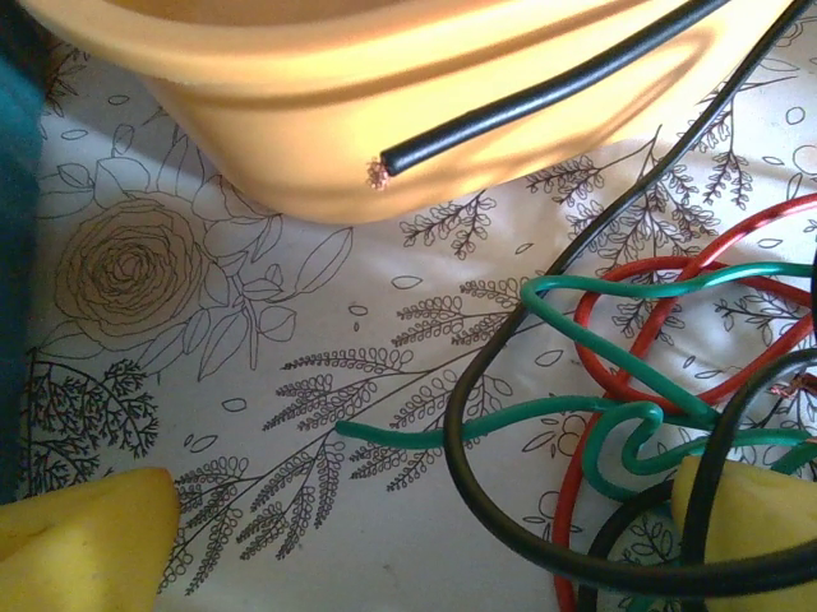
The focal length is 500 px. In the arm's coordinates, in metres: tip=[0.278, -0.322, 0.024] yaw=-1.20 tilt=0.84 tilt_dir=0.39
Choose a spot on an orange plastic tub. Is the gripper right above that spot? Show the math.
Orange plastic tub: at (364, 92)
Where the gripper would land: (423, 490)
Offset right in the image ≈ -0.006 m
Offset up in the image ≈ 0.053 m
Image right, in the arm's axes = (cos(yaw), sin(yaw)) = (cos(-1.20), sin(-1.20)) = (0.362, -0.932)
Image up, in the arm's axes = (-sin(yaw), cos(yaw)) = (0.932, 0.362)
Move = offset right × image right + offset up × image up = -0.006 × (0.362, -0.932) + 0.053 × (0.932, 0.362) = (0.047, 0.025) m
Goal = tip + move = (0.278, -0.322) + (0.047, 0.025) = (0.325, -0.297) m
Length of the move = √(0.047² + 0.025²) = 0.053 m
Lined up (within 0.02 m)? 0.053 ≥ 0.02, so no
